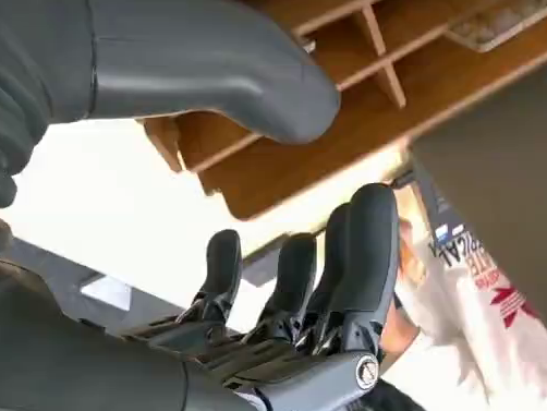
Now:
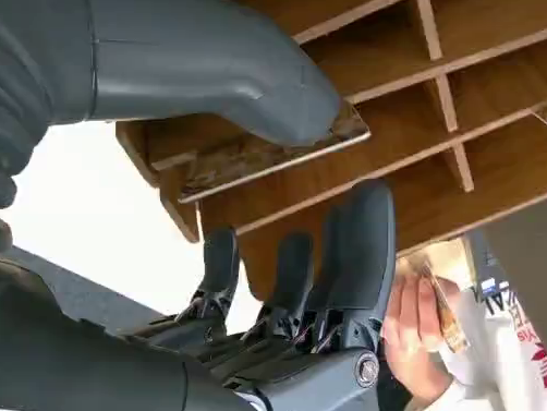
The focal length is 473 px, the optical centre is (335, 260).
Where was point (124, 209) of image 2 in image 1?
[93, 181]
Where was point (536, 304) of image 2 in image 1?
[479, 224]
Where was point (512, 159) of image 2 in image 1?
[433, 77]
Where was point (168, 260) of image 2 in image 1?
[139, 231]
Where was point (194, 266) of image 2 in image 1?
[164, 236]
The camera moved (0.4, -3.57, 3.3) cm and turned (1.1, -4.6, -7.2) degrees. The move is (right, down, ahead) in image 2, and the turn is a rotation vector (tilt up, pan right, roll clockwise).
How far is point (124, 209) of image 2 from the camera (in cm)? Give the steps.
Match in image 1: (93, 181)
Lens distortion: small
Without the rotation = (93, 181) rotated by (-1.1, 4.6, 7.2) degrees = (150, 167)
Shift in y = 167 - 209 = -42 px
Pixels from centre = 167 - 260 = -93 px
Depth = (focal length * move down - pixels from centre * move ahead) / shift = (473 * (-3.57) - (-93) * 3.3) / (-42) = (-1688.61 - (-306.9)) / (-42) = -1381.71 / (-42) = 32.9 cm
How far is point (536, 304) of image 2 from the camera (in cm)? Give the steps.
Match in image 1: (479, 224)
Lens distortion: small
Without the rotation = (479, 224) rotated by (-1.1, 4.6, 7.2) degrees = (524, 253)
Shift in y = 253 - 304 = -51 px
Pixels from centre = 253 - 260 = -7 px
Depth = (focal length * move down - pixels from centre * move ahead) / shift = (473 * (-3.57) - (-7) * 3.3) / (-51) = (-1688.61 - (-23.1)) / (-51) = -1665.51 / (-51) = 32.7 cm
